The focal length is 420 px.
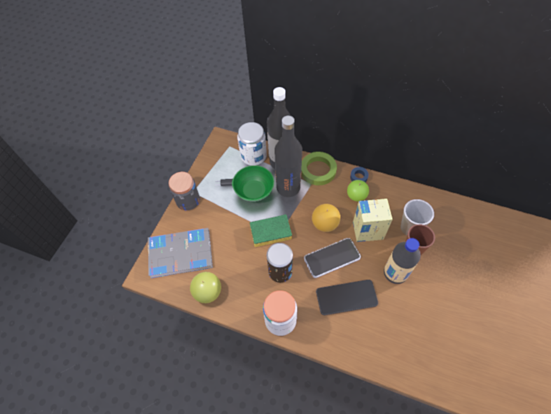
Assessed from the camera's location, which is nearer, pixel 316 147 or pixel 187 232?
pixel 187 232

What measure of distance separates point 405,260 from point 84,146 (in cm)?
190.0

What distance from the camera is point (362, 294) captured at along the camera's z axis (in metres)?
1.108

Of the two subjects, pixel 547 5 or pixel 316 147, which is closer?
pixel 547 5

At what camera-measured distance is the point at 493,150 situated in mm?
1499

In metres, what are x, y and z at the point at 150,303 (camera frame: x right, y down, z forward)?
(-0.539, 0.418, 1.807)

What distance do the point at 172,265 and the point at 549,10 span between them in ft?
3.888

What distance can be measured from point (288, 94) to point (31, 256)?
1393mm

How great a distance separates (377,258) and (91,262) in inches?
53.44

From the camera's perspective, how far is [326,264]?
3.789 feet

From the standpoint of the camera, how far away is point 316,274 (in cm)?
114.0

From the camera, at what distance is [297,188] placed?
4.113 feet

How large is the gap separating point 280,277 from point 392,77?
0.784 m

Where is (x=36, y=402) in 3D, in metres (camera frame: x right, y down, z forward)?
(-0.926, 0.758, 1.620)

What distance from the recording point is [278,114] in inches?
44.86

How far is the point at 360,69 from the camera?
55.70 inches

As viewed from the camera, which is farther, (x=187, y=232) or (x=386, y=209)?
(x=187, y=232)

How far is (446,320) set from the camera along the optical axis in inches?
42.34

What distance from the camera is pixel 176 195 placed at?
1.189m

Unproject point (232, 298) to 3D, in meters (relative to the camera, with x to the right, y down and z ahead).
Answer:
(-0.115, 0.247, 1.122)

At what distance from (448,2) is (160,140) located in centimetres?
159.1
